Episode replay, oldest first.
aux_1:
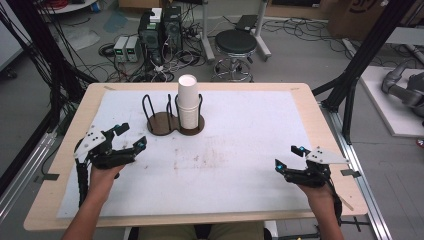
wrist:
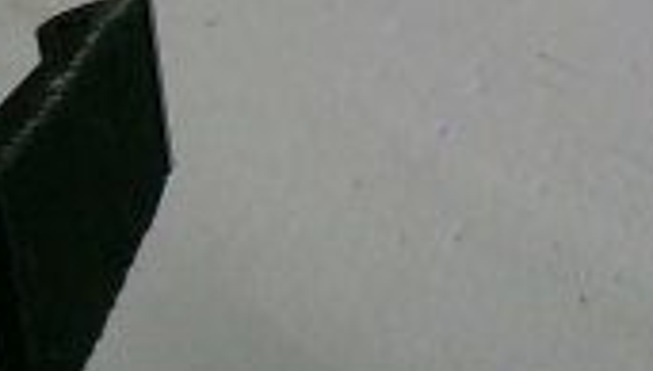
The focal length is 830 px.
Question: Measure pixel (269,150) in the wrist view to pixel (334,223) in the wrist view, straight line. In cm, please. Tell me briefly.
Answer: ~2.9 cm

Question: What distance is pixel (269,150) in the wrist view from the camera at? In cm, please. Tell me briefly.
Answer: Close to 21.7 cm.

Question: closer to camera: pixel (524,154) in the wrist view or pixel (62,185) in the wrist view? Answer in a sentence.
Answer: That's pixel (62,185) in the wrist view.

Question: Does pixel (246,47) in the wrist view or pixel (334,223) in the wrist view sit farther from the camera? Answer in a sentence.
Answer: My answer is pixel (246,47) in the wrist view.

